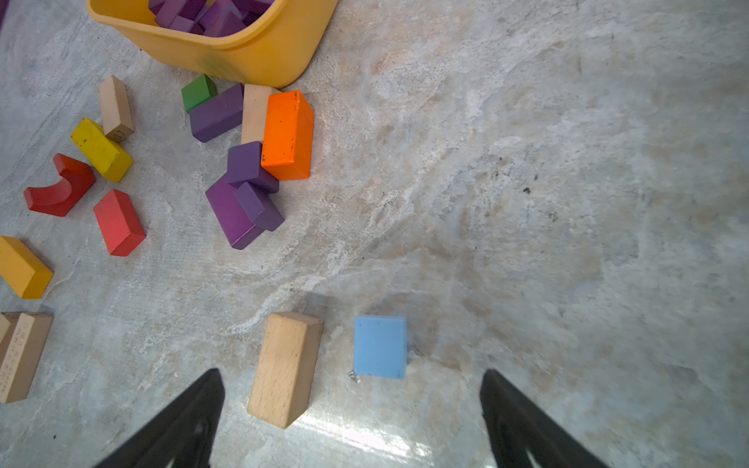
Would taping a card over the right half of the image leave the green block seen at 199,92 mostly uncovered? yes
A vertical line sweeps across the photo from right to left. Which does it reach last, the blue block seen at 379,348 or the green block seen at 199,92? the green block
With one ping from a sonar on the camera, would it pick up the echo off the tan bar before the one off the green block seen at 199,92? yes
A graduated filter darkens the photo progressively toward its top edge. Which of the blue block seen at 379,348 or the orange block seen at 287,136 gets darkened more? the orange block
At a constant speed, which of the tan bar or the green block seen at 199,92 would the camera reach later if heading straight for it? the green block
